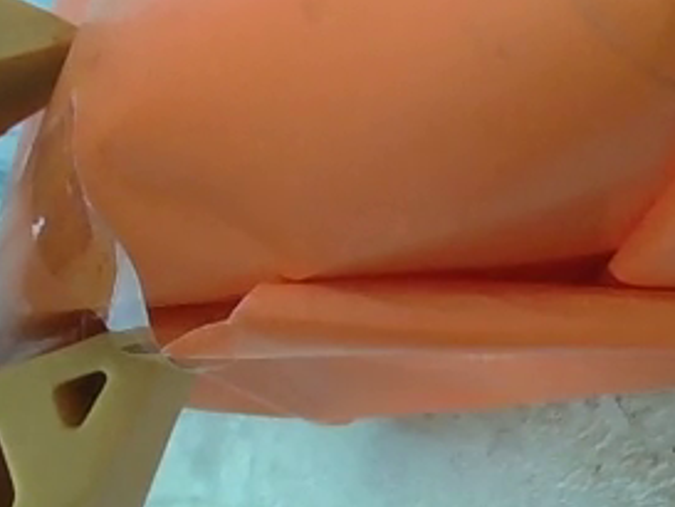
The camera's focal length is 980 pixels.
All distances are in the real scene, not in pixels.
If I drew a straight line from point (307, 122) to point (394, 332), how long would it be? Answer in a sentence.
The direct distance between point (307, 122) and point (394, 332) works out to 1.8 cm.

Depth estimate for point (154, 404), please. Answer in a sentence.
Point (154, 404) lies at roughly 11.1 cm from the camera.

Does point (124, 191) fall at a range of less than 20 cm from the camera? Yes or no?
Yes

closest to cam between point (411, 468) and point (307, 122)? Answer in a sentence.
Point (411, 468) and point (307, 122) differ in depth, and the closer of them is point (307, 122).

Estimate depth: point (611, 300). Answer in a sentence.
Point (611, 300) lies at roughly 6.6 cm from the camera.

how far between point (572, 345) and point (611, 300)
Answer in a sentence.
Between point (572, 345) and point (611, 300), the distance is 0.5 cm.

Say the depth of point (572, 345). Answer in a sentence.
The camera sees point (572, 345) at a depth of 6.8 cm.

